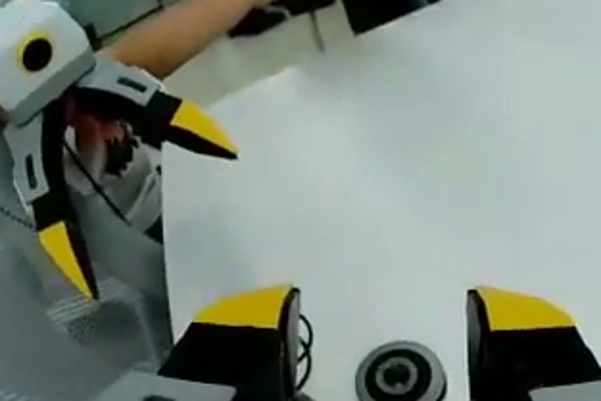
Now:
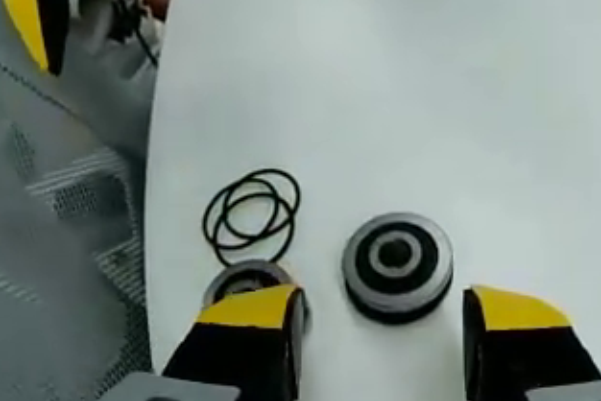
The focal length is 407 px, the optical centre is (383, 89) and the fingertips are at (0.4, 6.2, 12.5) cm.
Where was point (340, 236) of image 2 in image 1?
[351, 366]
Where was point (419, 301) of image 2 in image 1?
out of view
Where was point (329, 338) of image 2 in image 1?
out of view
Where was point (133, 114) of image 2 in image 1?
[143, 252]
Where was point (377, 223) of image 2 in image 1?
[379, 352]
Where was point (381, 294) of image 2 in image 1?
out of view
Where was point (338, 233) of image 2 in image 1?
[350, 363]
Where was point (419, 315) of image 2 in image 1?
out of view
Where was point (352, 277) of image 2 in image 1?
[364, 397]
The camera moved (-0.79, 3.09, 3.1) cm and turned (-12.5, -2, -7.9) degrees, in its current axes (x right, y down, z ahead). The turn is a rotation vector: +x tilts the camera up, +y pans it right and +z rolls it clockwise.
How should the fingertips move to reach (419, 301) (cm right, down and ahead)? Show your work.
Same point in image 1: out of view, so can't triangulate
Depth by eye ≈ 12.8 cm
Right of the camera ≈ 1.3 cm
Down from the camera ≈ 7.4 cm
From the fingertips = (right, down, depth) − fingertips = (1.3, 7.4, 12.8) − (0.4, 6.2, 12.5) = (0.9, 1.2, 0.3) cm
Between the fingers? maybe
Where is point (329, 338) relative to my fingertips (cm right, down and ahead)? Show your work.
Same point in image 1: out of view, so can't triangulate
Depth by eye ≈ 13.5 cm
Right of the camera ≈ -2.1 cm
Down from the camera ≈ 9.6 cm
From the fingertips = (right, down, depth) − fingertips = (-2.1, 9.6, 13.5) − (0.4, 6.2, 12.5) = (-2.5, 3.4, 1.0) cm
Between the fingers? no
